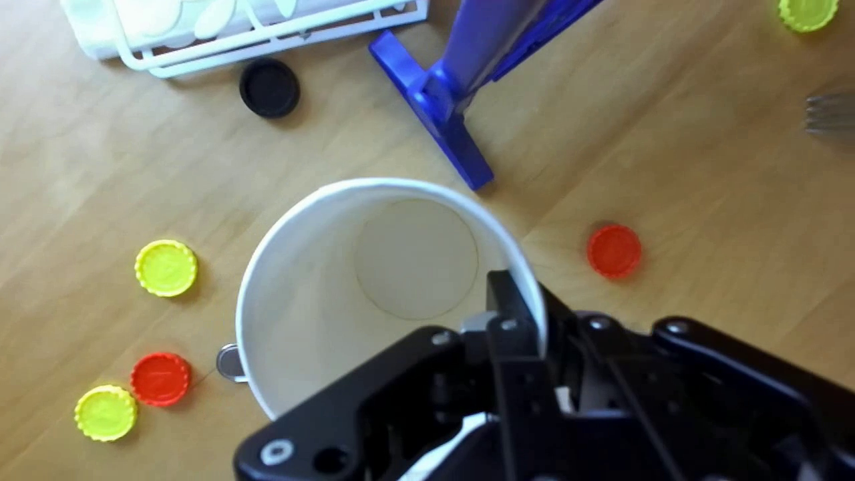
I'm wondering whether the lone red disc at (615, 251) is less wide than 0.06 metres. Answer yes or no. Yes.
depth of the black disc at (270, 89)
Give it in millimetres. 269 millimetres.
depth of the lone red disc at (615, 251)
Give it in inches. 11.7 inches.
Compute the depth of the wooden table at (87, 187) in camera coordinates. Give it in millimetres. 274 millimetres.
